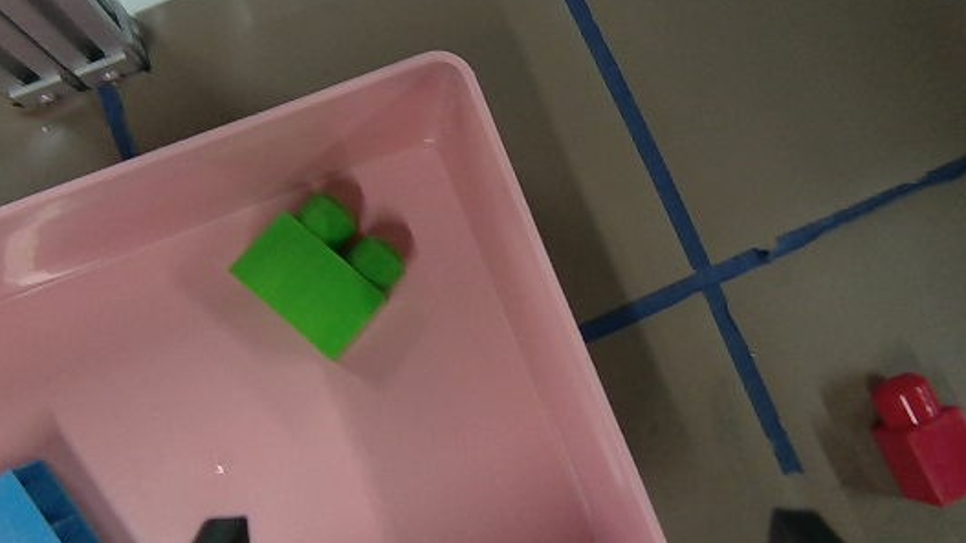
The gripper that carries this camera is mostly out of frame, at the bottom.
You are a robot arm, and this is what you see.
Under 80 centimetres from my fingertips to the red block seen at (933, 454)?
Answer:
yes
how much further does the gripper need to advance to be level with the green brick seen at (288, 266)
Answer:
Approx. 22.8 centimetres.
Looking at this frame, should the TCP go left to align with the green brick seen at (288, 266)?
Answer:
yes
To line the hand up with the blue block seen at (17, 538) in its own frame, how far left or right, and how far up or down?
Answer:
It's 19.3 centimetres left and 9.7 centimetres down in the gripper's frame.
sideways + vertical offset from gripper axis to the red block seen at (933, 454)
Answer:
The sideways and vertical offset from the gripper's axis to the red block seen at (933, 454) is 21.5 centimetres right and 7.4 centimetres down.
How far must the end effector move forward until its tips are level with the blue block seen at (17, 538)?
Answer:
19.2 centimetres in the pointing direction.
